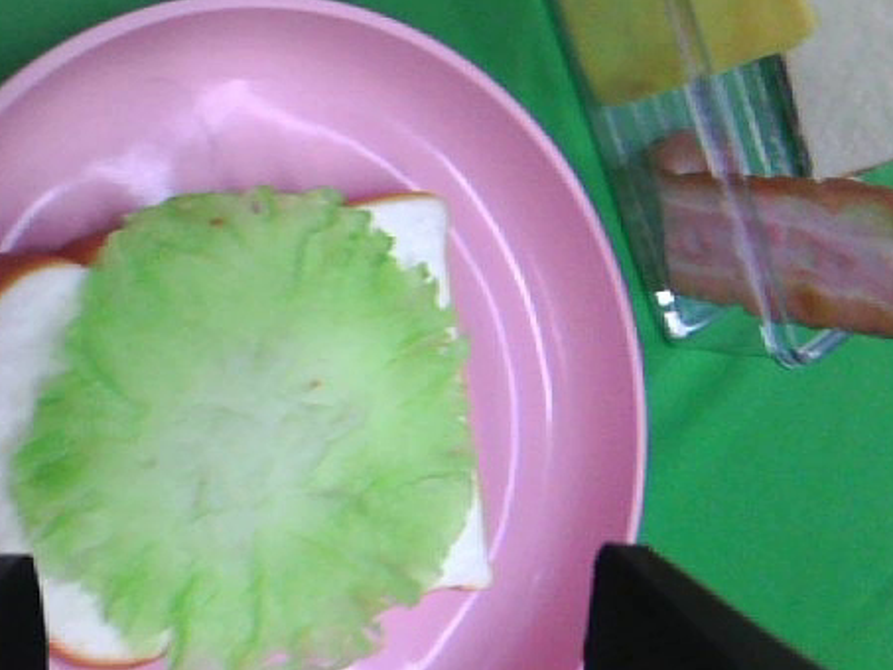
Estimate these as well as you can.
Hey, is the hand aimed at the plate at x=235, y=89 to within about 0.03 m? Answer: no
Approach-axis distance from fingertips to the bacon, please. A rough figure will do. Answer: Still 0.15 m.
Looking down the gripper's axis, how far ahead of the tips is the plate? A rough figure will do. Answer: 0.14 m or so.
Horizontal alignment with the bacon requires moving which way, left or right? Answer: It's right for the bacon.
